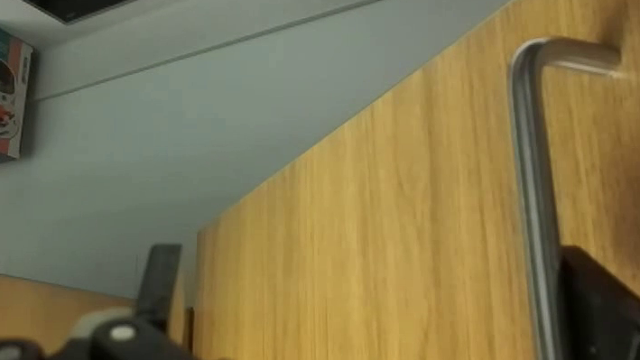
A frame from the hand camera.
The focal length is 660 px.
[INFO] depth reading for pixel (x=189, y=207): 103.7 cm
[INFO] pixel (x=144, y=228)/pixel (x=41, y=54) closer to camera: pixel (x=144, y=228)
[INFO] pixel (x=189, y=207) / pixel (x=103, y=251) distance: 18.7 cm
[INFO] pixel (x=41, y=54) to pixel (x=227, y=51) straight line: 46.2 cm
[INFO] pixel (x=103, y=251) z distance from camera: 109.3 cm
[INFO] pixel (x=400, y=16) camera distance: 95.1 cm
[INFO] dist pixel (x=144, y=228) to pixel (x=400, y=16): 51.7 cm
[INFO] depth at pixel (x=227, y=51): 107.5 cm
